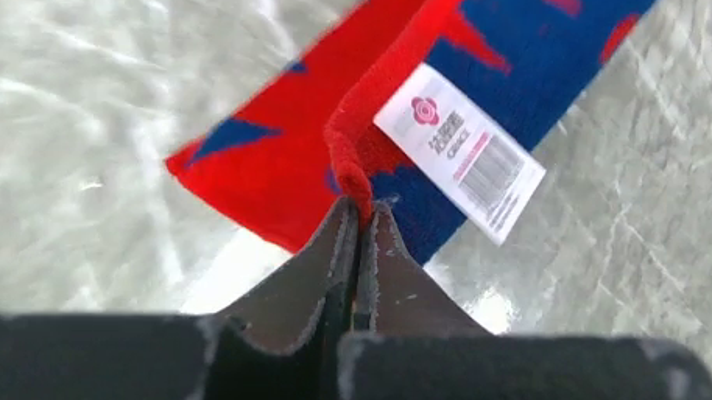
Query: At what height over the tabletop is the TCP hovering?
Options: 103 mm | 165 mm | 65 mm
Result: 165 mm
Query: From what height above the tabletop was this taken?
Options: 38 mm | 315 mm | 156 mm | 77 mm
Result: 315 mm
